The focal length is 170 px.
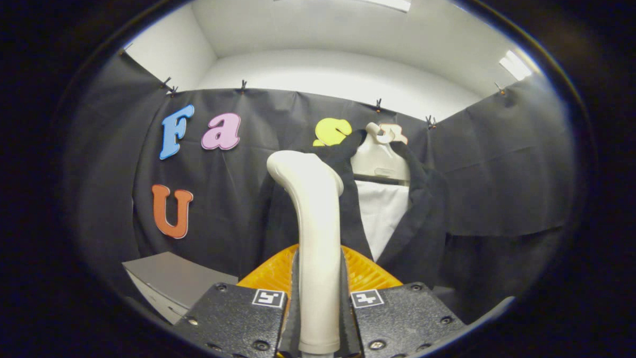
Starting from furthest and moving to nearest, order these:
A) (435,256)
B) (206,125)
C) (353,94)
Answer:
1. (353,94)
2. (206,125)
3. (435,256)

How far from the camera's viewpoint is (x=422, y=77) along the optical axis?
1057mm

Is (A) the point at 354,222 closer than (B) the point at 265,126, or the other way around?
(A) the point at 354,222

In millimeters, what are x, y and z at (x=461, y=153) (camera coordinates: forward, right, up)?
(658, 735, 152)

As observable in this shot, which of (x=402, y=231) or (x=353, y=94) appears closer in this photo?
(x=402, y=231)

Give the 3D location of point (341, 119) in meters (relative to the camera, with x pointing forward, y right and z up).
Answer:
(0.838, 0.118, 0.346)

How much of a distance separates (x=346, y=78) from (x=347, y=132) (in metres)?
0.53

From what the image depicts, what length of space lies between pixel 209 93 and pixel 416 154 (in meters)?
1.31

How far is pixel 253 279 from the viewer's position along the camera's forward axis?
8.1 centimetres

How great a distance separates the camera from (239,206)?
2.346 feet

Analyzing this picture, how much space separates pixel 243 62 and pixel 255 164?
3.689 ft

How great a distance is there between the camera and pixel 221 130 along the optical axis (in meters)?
0.76

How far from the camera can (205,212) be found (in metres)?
0.69

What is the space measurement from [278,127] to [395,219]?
2.406ft

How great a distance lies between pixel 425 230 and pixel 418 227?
0.094 feet

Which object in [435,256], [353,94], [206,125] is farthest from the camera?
[353,94]

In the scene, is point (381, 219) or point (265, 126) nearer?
point (381, 219)

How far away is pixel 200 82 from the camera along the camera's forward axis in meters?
0.97

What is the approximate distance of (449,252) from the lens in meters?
0.65

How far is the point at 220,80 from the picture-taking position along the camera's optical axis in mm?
971

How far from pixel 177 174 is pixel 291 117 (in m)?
0.69

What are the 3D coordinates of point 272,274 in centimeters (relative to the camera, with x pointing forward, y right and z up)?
(8.8, -2.8, -6.6)

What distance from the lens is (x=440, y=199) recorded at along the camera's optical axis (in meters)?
0.30
